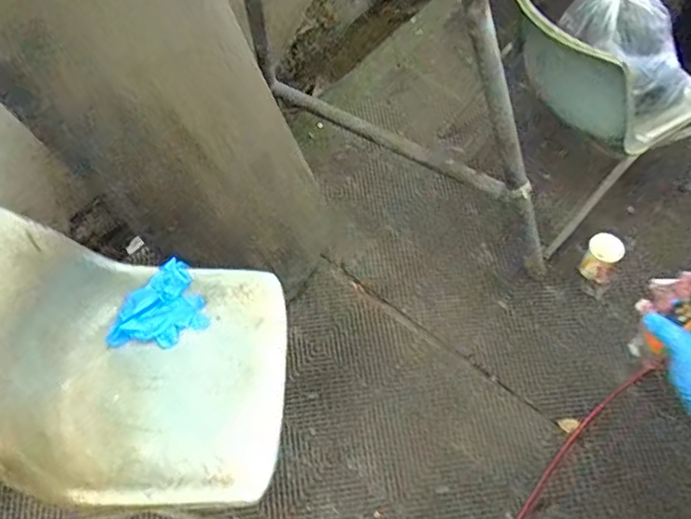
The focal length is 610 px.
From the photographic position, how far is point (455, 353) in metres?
1.62

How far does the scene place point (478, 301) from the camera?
182.0 cm

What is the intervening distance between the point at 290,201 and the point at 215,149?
0.31 m

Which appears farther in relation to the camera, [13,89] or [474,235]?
[474,235]

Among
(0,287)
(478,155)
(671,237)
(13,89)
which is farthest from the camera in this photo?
(671,237)

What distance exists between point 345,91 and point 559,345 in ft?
3.71

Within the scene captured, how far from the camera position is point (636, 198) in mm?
1929

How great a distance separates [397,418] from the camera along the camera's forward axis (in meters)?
1.56

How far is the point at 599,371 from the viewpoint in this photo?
5.835ft

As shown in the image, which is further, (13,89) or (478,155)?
(478,155)

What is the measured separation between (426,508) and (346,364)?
40.4 centimetres

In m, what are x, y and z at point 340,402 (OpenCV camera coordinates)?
(-0.013, 0.370, 1.564)

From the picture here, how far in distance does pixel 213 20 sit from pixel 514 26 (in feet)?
2.46

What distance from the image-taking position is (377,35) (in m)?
2.51

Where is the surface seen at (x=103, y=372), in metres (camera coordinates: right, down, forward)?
(-0.463, 0.217, 1.159)

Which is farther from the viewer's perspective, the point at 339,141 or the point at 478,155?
the point at 339,141

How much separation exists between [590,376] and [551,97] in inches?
31.98

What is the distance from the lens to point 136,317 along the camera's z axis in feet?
3.98

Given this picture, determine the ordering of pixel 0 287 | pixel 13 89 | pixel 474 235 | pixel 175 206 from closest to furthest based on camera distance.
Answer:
1. pixel 0 287
2. pixel 13 89
3. pixel 175 206
4. pixel 474 235

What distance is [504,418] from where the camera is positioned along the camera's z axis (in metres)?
1.56

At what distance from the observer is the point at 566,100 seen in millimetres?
1600

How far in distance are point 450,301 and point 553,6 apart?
1602mm

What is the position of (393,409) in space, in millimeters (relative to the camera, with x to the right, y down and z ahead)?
(125, 389, 1574)
